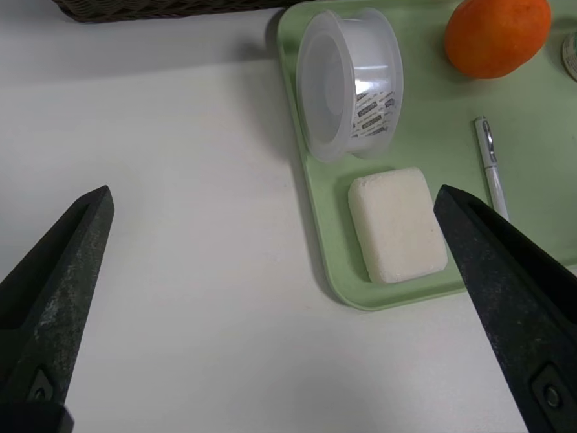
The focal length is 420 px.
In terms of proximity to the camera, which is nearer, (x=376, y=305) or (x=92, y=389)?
(x=92, y=389)

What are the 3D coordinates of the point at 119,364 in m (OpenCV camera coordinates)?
(-0.123, 0.108, 0.293)

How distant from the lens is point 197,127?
0.338 metres

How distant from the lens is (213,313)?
31.6cm

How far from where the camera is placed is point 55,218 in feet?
0.977

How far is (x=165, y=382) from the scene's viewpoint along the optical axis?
0.299m

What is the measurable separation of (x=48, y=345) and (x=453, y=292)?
338mm

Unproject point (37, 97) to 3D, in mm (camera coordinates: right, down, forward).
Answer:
(-200, -95, 309)

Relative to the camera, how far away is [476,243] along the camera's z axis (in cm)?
10.7

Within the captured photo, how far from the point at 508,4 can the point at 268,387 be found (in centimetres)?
34.2

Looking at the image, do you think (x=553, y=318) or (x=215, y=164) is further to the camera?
(x=215, y=164)

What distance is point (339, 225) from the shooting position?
351 mm

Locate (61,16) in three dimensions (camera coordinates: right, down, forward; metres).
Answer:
(-0.189, -0.167, 0.324)

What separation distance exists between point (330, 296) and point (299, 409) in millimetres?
89

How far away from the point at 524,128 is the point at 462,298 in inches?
6.78

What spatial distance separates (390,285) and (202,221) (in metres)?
0.161

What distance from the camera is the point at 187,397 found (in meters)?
0.302

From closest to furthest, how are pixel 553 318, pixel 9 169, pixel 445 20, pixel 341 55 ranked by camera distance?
pixel 553 318
pixel 341 55
pixel 9 169
pixel 445 20

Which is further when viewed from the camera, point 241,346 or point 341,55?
point 241,346

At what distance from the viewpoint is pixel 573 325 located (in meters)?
0.080

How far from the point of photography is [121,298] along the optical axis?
30.1cm

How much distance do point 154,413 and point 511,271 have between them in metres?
0.280

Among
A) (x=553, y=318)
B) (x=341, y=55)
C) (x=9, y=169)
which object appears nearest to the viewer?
(x=553, y=318)
